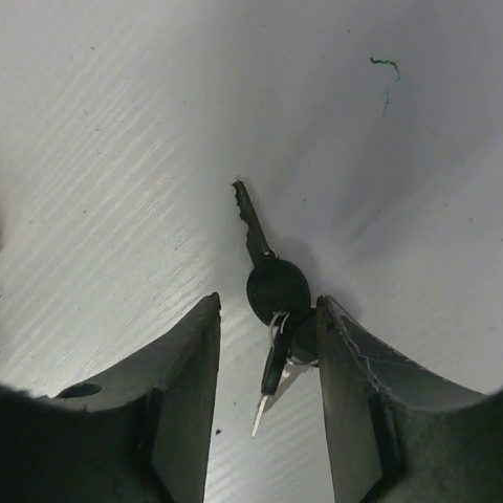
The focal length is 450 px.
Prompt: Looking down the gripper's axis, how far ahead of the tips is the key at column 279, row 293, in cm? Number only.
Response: 1.0

